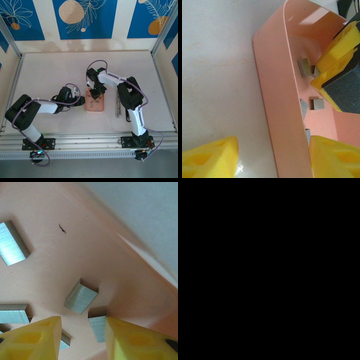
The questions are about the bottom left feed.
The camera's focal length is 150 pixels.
Prompt: With depth held fixed, what translation aligns the gripper with the tray at <85, 226> (millimeters)?
Response: The move is 1mm to the right and 60mm up.

Prompt: Camera distance of the tray at <85, 226> (millimeters)?
Response: Somewhere near 68mm.

